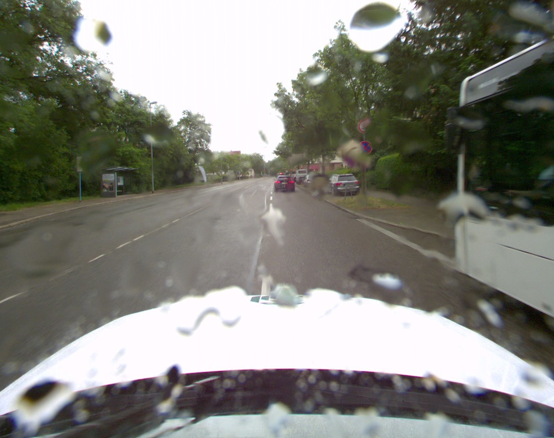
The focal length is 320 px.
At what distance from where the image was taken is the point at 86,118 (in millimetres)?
32269

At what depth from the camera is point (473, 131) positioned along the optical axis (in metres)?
3.84

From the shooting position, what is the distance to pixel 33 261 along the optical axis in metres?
6.39

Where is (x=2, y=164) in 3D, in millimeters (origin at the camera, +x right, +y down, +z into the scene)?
(-16613, -3254, 18961)

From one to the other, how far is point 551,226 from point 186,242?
257 inches

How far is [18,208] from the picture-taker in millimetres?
19088

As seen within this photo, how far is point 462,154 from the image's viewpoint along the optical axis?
400 centimetres

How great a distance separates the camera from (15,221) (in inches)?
542

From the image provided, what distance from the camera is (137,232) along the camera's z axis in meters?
9.05

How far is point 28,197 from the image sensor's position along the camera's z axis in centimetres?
2201

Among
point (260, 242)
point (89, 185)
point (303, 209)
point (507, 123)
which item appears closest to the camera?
point (507, 123)

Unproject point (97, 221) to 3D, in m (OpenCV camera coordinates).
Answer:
(-6.79, 0.07, 12.19)

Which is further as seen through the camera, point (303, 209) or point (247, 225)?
point (303, 209)

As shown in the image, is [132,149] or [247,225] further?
[132,149]

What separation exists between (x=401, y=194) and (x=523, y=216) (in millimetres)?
16477

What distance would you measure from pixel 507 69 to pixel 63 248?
8665mm

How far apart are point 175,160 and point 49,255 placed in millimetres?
41179

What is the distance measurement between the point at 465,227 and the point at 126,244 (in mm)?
6803

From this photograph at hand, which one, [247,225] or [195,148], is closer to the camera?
[247,225]

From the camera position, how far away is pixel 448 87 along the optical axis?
9.39 metres

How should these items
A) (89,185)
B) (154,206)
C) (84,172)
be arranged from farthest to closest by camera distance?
(89,185) > (84,172) > (154,206)

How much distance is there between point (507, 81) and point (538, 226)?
5.14ft

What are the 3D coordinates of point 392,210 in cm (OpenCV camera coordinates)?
(437, -37, 1241)
